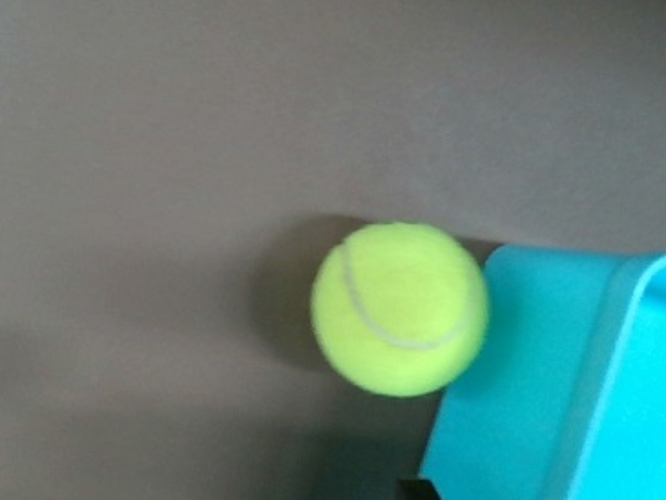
Question: Can you estimate how wide the yellow-green tennis ball actually is? [millimetres] No need to be exact.
Answer: 67 millimeters

Question: Give me the range from the camera to the blue bin. [millimetres] No need to be exact.
Answer: 343 millimeters

